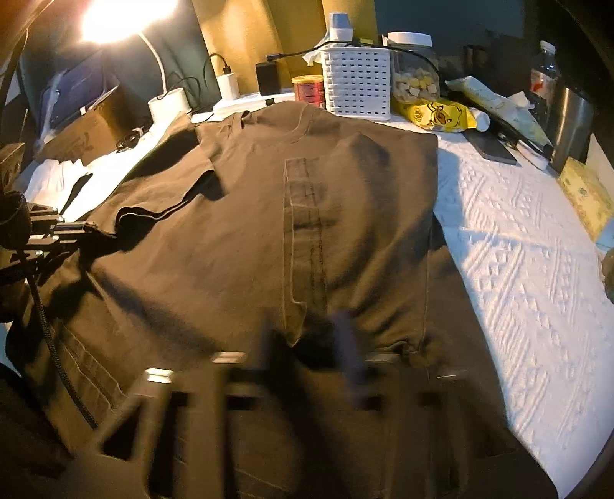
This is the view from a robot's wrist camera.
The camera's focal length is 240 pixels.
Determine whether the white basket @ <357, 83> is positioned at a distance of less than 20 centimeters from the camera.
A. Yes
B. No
B
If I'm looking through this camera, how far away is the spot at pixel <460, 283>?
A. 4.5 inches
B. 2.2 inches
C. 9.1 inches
A
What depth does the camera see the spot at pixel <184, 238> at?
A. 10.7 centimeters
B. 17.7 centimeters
B
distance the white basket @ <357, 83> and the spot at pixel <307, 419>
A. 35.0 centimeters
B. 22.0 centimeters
A
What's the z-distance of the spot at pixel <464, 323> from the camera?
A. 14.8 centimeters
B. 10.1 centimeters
B
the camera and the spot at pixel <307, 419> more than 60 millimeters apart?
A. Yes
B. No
A
